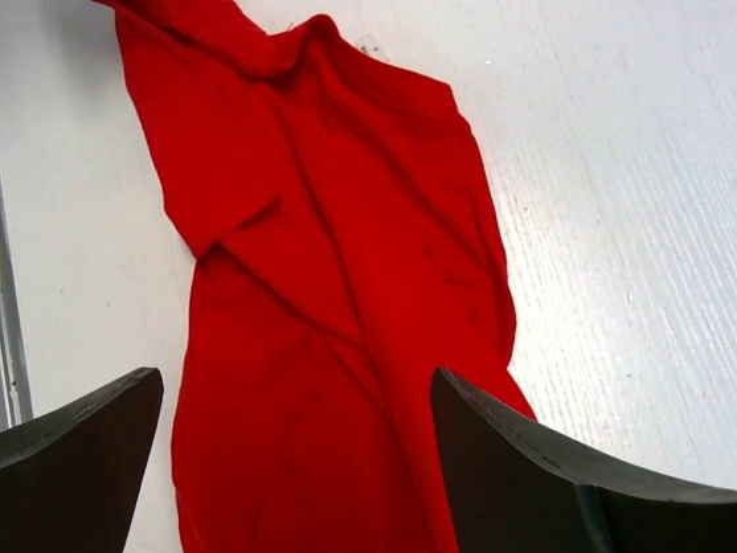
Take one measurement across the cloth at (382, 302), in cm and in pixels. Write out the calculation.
True size ≈ 18.7 cm
Endpoints: (190, 331), (505, 285)
Size in the image = √((505 − 190)² + (331 − 285)²) = 318 px
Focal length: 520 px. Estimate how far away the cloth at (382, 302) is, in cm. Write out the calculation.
Distance = focal length × true size / size in the image = 520 × 18.7 / 318 = 30.6 cm
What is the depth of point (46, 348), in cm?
35.7
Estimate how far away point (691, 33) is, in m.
0.300
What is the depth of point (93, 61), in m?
0.381
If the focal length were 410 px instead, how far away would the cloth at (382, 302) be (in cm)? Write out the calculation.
Distance = focal length × true size / size in the image = 410 × 18.7 / 318 = 24.1 cm
